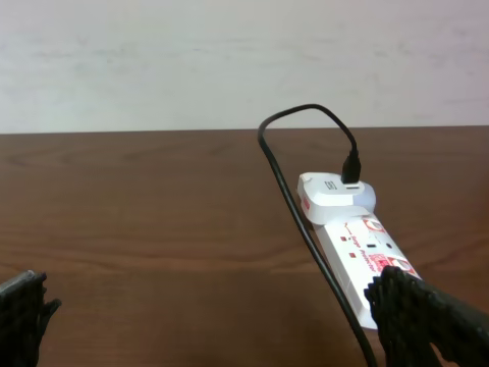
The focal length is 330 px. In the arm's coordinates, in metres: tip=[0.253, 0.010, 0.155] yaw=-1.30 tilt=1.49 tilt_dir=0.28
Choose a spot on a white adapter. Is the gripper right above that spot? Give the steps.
White adapter: pixel (334, 194)
Going straight down, the gripper lands: below the picture
Offset right in the picture ≈ 0.128 m
Offset up in the picture ≈ 0.223 m
Picture right, in the arm's axes = (cos(yaw), sin(yaw)) = (cos(-1.30), sin(-1.30)) = (0.267, -0.964)
Picture up, in the arm's axes = (-sin(yaw), cos(yaw)) = (0.964, 0.267)
Move = offset right × picture right + offset up × picture up = 0.128 × (0.267, -0.964) + 0.223 × (0.964, 0.267) = (0.249, -0.064) m
Goal = tip + move = (0.253, 0.010) + (0.249, -0.064) = (0.502, -0.054) m
Length of the move = √(0.249² + (-0.064)²) = 0.257 m
Lined up (within 0.02 m)? 0.257 ≥ 0.02, so no
